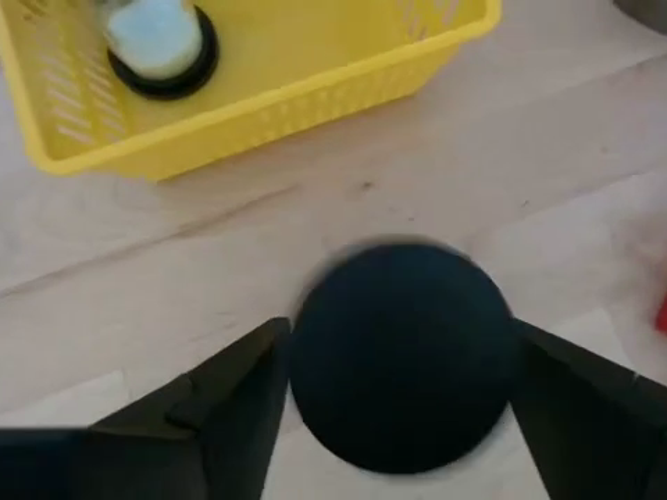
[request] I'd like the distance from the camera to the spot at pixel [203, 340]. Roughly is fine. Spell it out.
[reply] One hundred eighty millimetres
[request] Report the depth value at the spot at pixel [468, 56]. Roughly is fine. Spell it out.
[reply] One hundred ninety-eight millimetres
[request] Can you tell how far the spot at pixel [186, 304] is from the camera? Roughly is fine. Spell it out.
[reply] One hundred eighty-three millimetres
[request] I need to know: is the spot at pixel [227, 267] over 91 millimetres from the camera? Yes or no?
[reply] Yes
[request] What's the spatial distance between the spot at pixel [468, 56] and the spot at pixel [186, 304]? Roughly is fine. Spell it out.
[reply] One hundred sixty-two millimetres
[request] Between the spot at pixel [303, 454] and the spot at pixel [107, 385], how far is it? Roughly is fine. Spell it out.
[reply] Eighty-one millimetres
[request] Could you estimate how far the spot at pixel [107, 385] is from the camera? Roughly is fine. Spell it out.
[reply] One hundred seventy-eight millimetres
